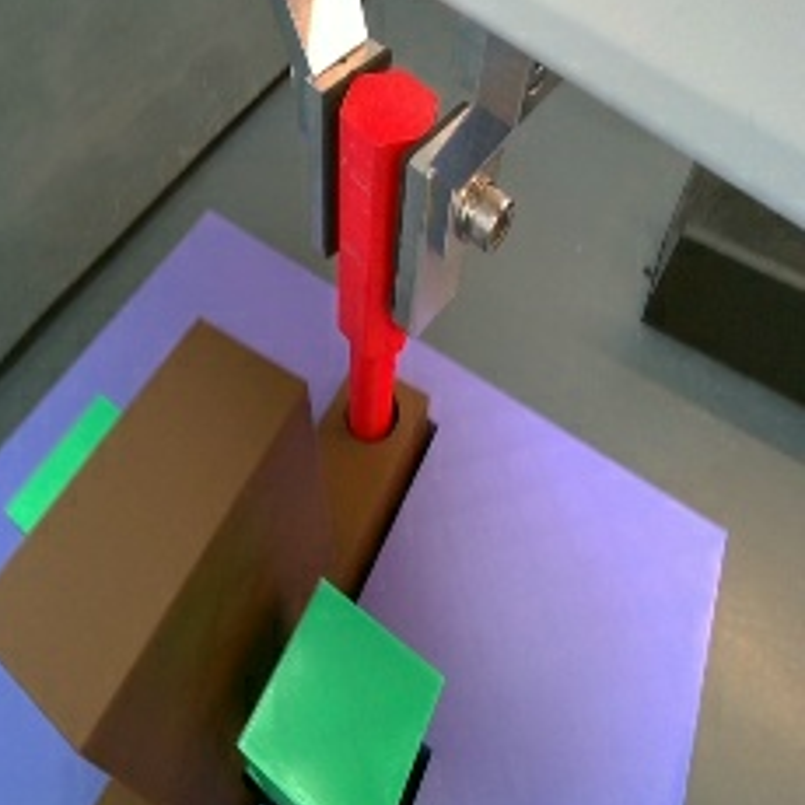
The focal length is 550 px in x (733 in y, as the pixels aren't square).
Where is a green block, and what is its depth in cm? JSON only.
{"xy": [341, 726], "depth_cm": 10.6}
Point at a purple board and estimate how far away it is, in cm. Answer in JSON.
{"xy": [565, 603], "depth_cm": 17.1}
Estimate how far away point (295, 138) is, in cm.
37.1
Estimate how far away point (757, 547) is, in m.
0.236
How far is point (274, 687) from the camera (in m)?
0.108
